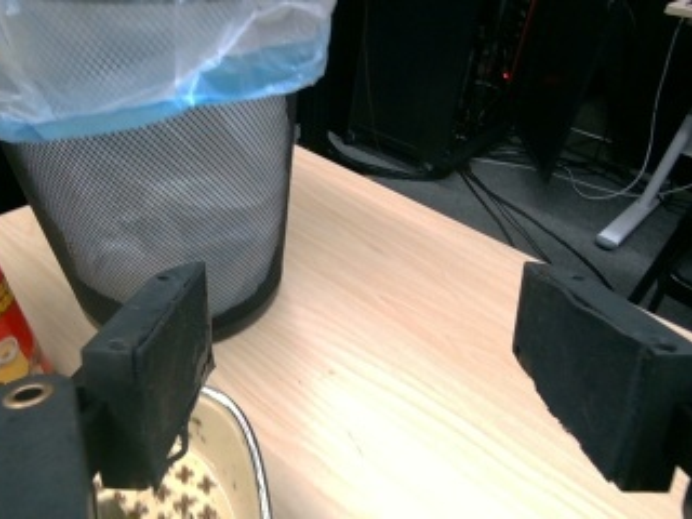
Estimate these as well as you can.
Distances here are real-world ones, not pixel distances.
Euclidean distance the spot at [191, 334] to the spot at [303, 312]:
34.8 cm
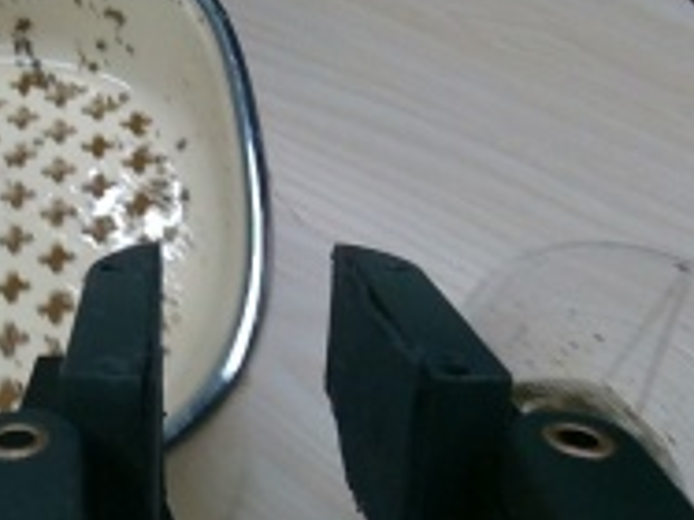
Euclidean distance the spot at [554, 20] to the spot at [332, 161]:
13.1 cm
